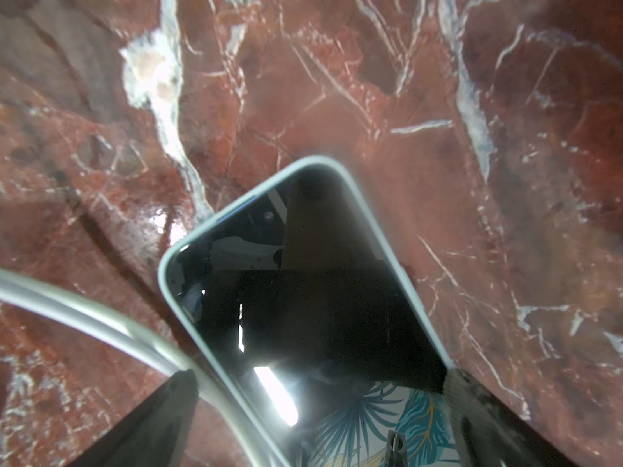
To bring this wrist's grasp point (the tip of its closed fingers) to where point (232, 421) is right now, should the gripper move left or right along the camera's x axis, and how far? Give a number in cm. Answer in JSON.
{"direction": "left", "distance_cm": 3.5}

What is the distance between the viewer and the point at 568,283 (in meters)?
0.100

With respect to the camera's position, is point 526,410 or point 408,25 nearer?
point 408,25

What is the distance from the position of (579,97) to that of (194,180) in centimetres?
14.0

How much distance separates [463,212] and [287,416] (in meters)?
0.104

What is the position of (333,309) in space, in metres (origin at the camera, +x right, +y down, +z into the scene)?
(0.009, 0.028, 0.102)

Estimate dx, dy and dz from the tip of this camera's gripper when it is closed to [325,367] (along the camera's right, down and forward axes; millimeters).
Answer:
(3, 1, 10)

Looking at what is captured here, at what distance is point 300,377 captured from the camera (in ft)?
0.351

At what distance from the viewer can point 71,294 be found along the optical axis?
104 millimetres

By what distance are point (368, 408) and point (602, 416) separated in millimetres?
101

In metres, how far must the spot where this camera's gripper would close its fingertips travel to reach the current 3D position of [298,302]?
0.027

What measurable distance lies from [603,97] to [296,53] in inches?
4.30

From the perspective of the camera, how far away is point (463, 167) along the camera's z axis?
3.71 inches

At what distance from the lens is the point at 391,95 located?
3.59 inches

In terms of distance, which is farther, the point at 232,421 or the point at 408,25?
the point at 232,421

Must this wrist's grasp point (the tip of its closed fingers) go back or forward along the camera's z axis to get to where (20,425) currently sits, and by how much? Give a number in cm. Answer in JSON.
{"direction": "forward", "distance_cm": 2.0}

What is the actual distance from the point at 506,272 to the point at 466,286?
16mm

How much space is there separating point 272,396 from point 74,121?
12.2 centimetres

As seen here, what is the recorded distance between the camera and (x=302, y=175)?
95mm

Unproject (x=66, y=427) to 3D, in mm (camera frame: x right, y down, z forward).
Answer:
(-104, 77, 115)

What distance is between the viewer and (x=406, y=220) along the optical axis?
0.320 ft

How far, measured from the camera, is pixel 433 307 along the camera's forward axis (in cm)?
10.2

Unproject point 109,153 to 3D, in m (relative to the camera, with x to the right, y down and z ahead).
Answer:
(-0.073, -0.027, 0.096)

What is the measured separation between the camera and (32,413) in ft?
0.374
